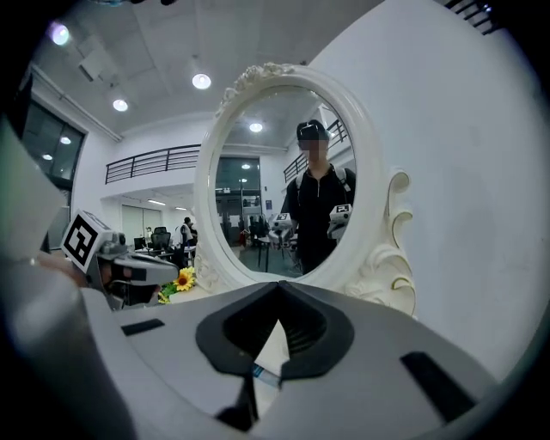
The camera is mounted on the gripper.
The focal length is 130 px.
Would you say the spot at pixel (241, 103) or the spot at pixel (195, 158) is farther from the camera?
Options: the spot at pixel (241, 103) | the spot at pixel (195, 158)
the spot at pixel (195, 158)
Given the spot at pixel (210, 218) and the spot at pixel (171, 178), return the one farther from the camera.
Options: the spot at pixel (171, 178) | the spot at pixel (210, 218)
the spot at pixel (171, 178)
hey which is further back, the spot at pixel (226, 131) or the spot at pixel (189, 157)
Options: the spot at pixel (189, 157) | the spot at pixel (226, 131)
the spot at pixel (189, 157)
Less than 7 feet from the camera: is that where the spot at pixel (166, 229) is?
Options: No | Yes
No
